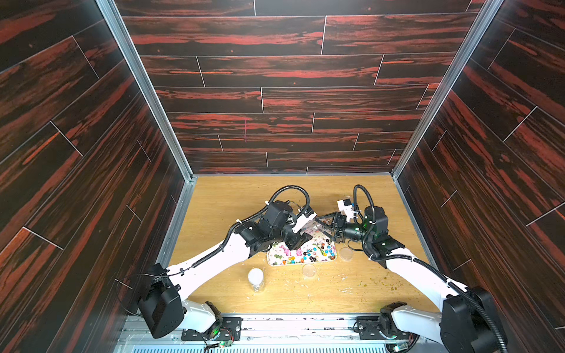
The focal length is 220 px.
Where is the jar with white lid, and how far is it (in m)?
(255, 275), 0.762 m
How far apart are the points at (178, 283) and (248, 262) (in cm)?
49.8
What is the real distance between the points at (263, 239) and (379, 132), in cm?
82.4
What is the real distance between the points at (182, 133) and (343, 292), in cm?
100.4
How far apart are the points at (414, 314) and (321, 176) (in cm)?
77.9
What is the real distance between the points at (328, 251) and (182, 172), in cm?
88.4
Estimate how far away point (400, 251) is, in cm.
58.8
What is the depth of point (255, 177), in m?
1.211
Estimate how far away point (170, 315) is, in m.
0.431
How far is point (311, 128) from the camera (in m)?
1.006
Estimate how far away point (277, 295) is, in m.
0.826
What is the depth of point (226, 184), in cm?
119.8
